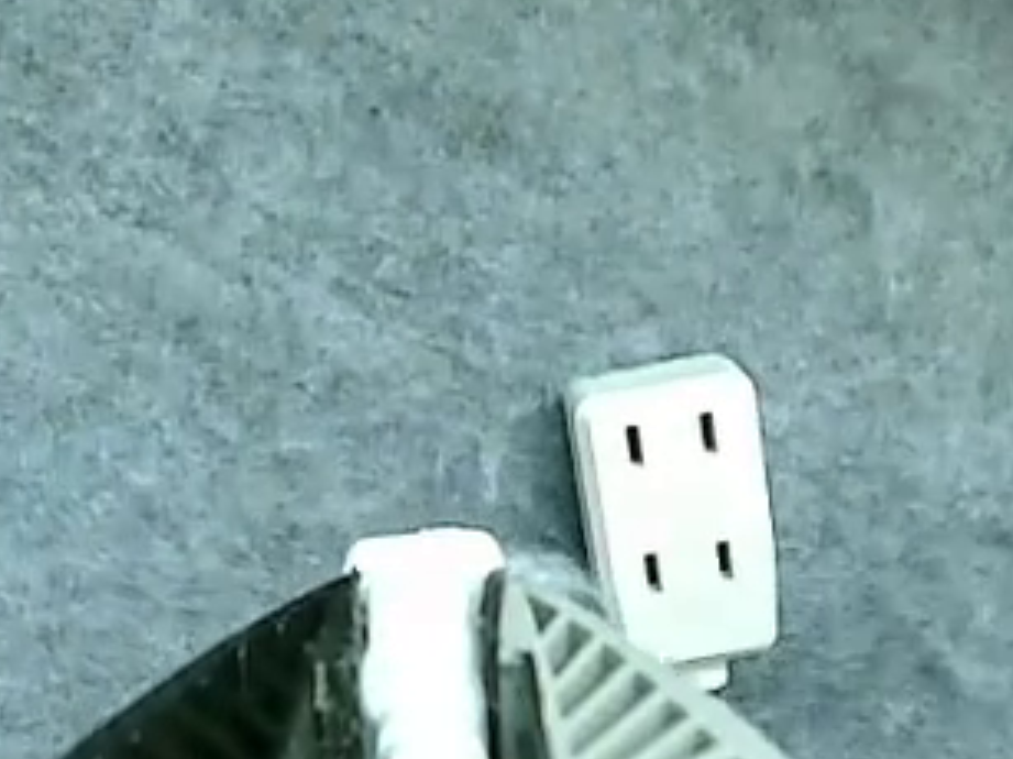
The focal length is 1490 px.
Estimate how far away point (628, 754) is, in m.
0.108
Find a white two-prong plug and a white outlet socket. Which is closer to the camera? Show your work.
White two-prong plug: at (424, 727), depth ≈ 12.4 cm
White outlet socket: at (674, 503), depth ≈ 24.6 cm
Comparison: 12.4 < 24.6
Closer: white two-prong plug
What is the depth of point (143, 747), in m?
0.108
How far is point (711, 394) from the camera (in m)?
0.243
